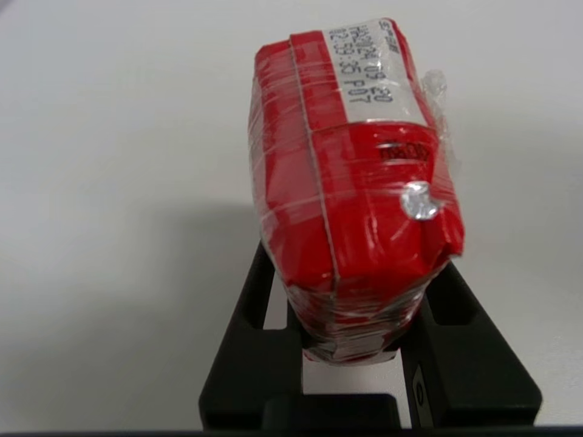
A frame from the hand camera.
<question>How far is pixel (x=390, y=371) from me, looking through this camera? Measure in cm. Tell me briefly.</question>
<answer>Measured from the camera, pixel (x=390, y=371) is 13.4 centimetres away.</answer>
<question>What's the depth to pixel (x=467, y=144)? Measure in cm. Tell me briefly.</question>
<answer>Pixel (x=467, y=144) lies at roughly 17.1 centimetres from the camera.</answer>
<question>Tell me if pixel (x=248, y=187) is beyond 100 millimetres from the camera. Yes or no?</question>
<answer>Yes</answer>
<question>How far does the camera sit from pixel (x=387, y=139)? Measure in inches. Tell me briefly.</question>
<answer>From the viewpoint of this photo, pixel (x=387, y=139) is 2.4 inches away.</answer>
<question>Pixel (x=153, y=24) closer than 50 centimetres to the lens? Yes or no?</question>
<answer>Yes</answer>
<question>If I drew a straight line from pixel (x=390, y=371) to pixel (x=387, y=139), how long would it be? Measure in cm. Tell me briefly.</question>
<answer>As the crow flies, pixel (x=390, y=371) to pixel (x=387, y=139) is 9.9 centimetres.</answer>
